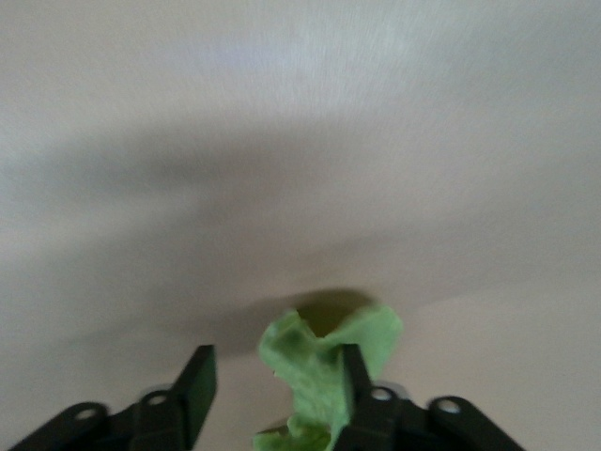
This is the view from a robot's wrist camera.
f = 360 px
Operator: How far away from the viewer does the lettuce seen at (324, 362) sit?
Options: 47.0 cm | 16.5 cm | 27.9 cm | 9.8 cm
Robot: 16.5 cm
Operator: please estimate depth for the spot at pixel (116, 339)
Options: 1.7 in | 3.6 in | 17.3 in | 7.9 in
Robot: 7.9 in
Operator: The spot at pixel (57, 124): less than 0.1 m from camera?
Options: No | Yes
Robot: No
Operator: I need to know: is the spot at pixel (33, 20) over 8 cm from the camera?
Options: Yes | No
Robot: Yes
